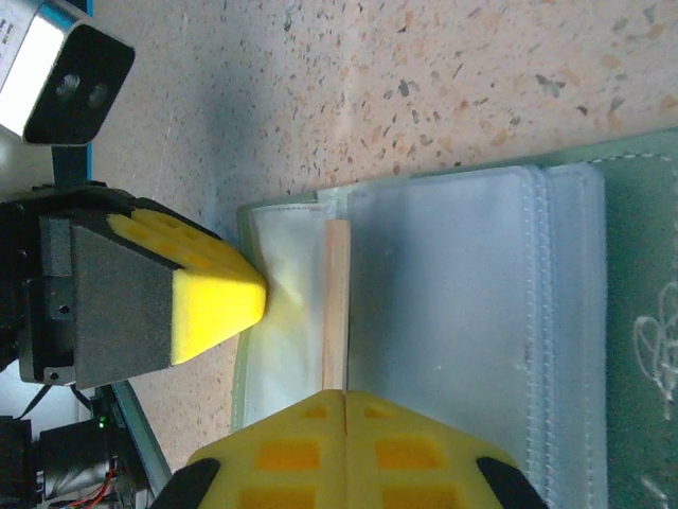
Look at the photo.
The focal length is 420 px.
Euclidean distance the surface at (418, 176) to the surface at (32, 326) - 137 mm
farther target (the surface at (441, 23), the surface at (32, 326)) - The surface at (32, 326)
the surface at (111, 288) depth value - 134 mm
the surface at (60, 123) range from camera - 135 mm
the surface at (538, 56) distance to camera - 84 mm
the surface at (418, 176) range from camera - 110 mm
